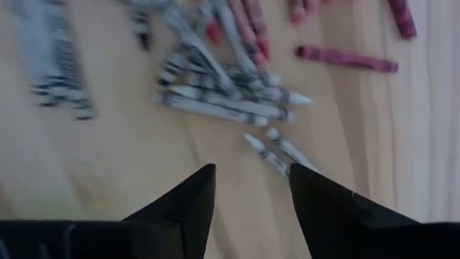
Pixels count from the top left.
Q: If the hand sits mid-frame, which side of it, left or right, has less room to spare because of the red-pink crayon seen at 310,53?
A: Right.
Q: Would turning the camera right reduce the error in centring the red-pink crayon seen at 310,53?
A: Yes.
